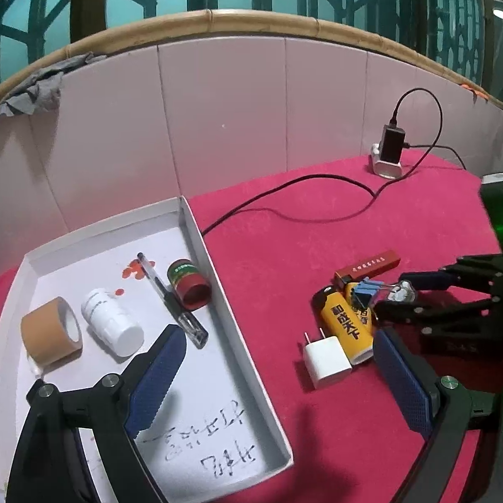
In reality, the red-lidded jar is 29 millimetres wide.
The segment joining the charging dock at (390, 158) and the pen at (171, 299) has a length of 431 millimetres.
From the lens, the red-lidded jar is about 204 millimetres away.
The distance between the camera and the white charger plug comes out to 164 millimetres.
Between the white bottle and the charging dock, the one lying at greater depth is the charging dock.
